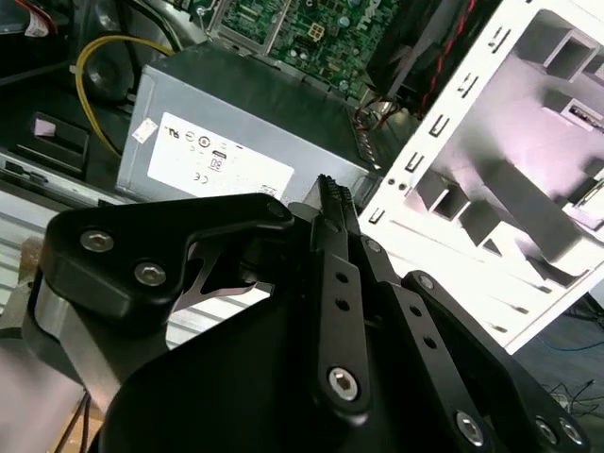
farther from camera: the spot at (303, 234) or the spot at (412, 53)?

the spot at (412, 53)

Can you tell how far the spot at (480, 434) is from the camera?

6.4 cm

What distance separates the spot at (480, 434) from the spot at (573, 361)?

224.7 cm

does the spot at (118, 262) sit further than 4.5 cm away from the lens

yes

